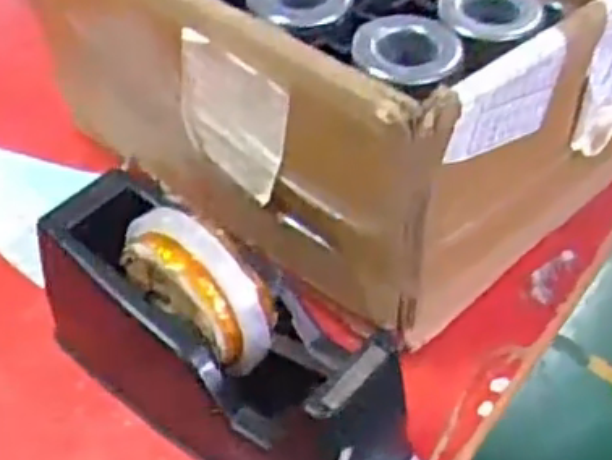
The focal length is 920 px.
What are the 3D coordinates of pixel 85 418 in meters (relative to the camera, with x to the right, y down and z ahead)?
(-0.116, 0.100, 0.486)

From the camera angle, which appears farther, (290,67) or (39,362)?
(39,362)

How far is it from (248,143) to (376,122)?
0.096 meters

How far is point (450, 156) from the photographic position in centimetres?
40.0

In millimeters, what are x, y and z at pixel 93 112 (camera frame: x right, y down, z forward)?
(-132, -73, 587)

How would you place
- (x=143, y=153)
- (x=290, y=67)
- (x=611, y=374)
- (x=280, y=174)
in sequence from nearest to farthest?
(x=290, y=67) → (x=280, y=174) → (x=143, y=153) → (x=611, y=374)

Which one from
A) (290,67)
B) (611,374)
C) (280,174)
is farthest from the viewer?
(611,374)

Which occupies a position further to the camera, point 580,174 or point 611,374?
point 611,374

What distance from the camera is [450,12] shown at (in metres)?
0.537

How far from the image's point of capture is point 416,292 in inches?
18.43

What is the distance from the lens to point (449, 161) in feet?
1.318

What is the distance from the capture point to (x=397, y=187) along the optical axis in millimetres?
412

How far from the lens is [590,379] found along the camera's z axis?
1.459 metres

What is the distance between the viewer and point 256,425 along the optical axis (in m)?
0.433

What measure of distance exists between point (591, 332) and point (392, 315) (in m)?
1.292

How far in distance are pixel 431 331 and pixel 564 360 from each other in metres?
1.037

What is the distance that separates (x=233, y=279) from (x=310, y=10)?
0.197 metres

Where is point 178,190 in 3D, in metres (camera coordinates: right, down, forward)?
(-0.076, -0.024, 0.561)

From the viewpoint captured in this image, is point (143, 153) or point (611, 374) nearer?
point (143, 153)

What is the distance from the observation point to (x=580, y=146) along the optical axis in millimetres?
480

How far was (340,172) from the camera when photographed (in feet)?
1.417

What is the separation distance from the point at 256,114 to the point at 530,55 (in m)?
0.131

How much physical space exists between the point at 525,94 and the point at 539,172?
7.6 centimetres
